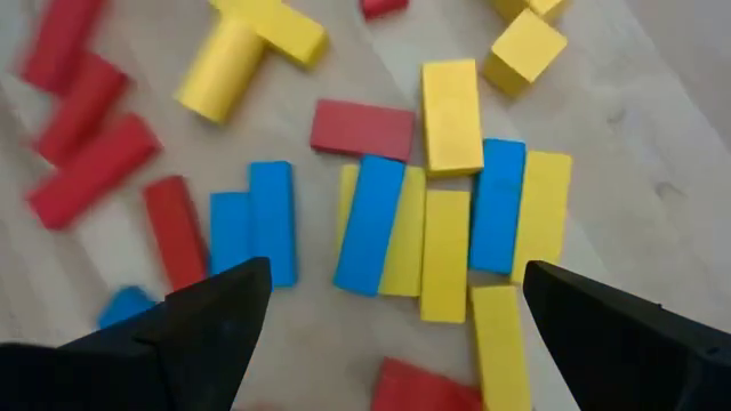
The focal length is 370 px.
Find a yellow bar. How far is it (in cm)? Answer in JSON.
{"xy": [546, 177], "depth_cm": 21.0}
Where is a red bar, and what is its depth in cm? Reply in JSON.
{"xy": [126, 146], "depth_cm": 23.9}
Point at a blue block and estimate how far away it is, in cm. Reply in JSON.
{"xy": [359, 270], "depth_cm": 20.4}
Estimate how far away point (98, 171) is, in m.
0.24
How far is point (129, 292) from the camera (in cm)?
23.6
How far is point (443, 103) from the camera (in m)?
0.20
